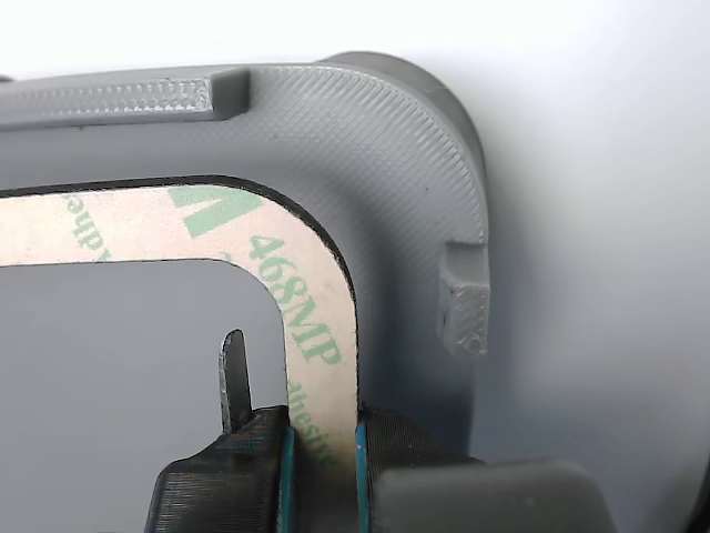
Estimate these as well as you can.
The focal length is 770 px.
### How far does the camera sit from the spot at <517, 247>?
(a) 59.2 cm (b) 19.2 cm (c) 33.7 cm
b

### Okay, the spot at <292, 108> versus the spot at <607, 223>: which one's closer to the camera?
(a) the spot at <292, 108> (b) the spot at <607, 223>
a

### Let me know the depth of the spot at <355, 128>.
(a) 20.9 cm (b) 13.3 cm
b

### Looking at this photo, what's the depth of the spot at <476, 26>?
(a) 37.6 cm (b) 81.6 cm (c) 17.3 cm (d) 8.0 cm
c

